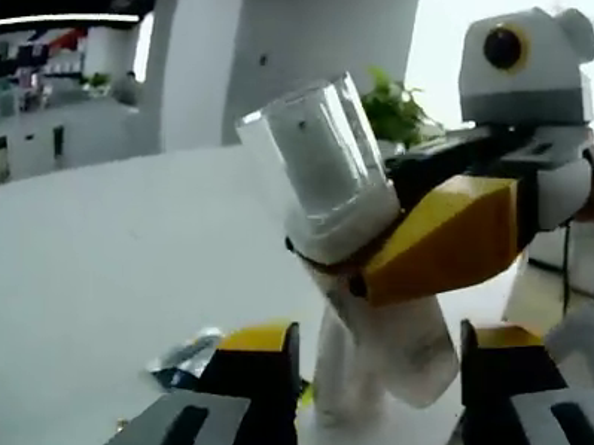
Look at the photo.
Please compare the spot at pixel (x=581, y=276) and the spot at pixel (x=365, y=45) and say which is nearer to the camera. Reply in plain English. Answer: Checking the spot at pixel (x=581, y=276) against the spot at pixel (x=365, y=45), the one with less depth is the spot at pixel (x=581, y=276).
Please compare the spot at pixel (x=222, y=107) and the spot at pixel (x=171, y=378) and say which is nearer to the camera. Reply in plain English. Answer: Checking the spot at pixel (x=222, y=107) against the spot at pixel (x=171, y=378), the one with less depth is the spot at pixel (x=171, y=378).
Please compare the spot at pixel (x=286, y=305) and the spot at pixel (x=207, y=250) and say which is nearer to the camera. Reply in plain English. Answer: Checking the spot at pixel (x=286, y=305) against the spot at pixel (x=207, y=250), the one with less depth is the spot at pixel (x=286, y=305).
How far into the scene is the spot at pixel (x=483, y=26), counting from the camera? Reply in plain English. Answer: Seen from the camera, the spot at pixel (x=483, y=26) lies at a depth of 12.2 centimetres.
